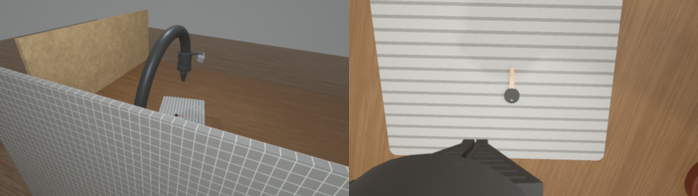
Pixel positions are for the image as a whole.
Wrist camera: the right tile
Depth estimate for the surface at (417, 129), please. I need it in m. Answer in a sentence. The camera is separated from the surface at (417, 129) by 0.364 metres.
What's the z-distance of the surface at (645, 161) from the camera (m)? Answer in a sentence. The camera sees the surface at (645, 161) at a depth of 0.374 metres.
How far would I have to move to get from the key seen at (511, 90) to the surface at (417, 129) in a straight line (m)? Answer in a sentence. The surface at (417, 129) lies at a distance from the key seen at (511, 90) of about 0.156 metres.
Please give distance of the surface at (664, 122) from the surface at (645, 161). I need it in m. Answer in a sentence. The distance of the surface at (664, 122) from the surface at (645, 161) is about 0.067 metres.
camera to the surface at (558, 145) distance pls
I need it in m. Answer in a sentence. Seen from the camera, the surface at (558, 145) lies at a depth of 0.368 metres.
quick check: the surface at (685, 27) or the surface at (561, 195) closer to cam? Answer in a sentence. Of the two, the surface at (685, 27) and the surface at (561, 195), the one nearest the camera is the surface at (685, 27).
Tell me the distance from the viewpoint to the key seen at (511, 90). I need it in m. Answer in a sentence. The key seen at (511, 90) lies at roughly 0.342 metres from the camera.
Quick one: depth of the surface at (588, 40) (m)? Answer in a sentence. Relative to the camera, the surface at (588, 40) sits at a depth of 0.327 metres.
